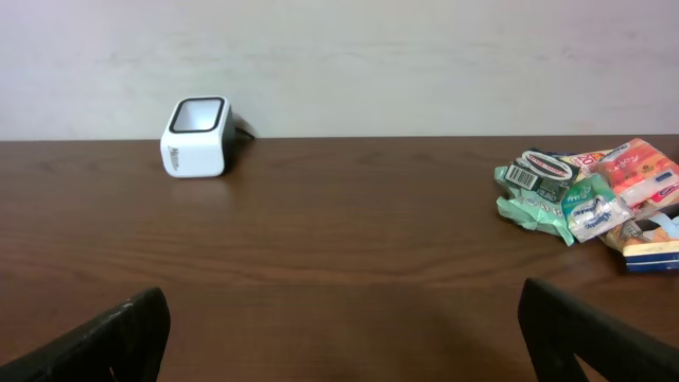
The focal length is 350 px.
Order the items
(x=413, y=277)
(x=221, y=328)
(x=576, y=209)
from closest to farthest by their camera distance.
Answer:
(x=221, y=328)
(x=413, y=277)
(x=576, y=209)

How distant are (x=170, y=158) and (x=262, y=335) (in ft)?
1.028

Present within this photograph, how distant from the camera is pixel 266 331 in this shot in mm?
284

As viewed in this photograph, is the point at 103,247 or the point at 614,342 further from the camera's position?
the point at 103,247

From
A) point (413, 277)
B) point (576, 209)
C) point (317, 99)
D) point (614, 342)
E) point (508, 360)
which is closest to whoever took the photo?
point (614, 342)

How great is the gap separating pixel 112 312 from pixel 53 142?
75.6cm

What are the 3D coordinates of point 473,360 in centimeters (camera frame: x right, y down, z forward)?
(10.3, 12.9, 25.7)

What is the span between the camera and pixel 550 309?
0.083 m

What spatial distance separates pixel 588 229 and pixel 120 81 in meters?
0.709

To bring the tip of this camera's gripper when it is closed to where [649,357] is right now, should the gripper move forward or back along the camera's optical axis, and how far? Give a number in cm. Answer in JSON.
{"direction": "back", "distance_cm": 3.6}

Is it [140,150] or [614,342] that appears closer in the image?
[614,342]

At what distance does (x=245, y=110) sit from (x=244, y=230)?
0.279 metres

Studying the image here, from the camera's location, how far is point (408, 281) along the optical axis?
32.5 cm

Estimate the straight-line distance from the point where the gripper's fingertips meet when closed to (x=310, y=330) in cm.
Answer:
20.7

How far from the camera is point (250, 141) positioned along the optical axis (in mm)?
614

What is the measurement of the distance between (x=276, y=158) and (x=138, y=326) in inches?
18.99

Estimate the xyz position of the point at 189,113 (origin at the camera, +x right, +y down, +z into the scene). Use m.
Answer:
(-0.222, -0.115, 0.518)

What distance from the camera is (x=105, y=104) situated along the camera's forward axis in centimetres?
60.9

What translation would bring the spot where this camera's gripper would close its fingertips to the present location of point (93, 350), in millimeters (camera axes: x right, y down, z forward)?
(-47, -4, -29)

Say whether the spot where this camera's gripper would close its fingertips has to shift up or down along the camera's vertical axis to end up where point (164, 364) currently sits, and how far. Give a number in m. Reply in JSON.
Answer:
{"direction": "down", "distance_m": 0.100}

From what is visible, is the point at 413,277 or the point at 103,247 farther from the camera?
the point at 103,247

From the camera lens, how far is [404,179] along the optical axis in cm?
48.6

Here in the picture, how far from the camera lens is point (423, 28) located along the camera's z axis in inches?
20.71

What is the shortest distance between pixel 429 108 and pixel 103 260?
51.3cm

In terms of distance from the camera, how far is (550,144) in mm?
579

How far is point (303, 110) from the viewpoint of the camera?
1.956 feet

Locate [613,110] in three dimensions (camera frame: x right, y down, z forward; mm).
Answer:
(477, -135, 585)
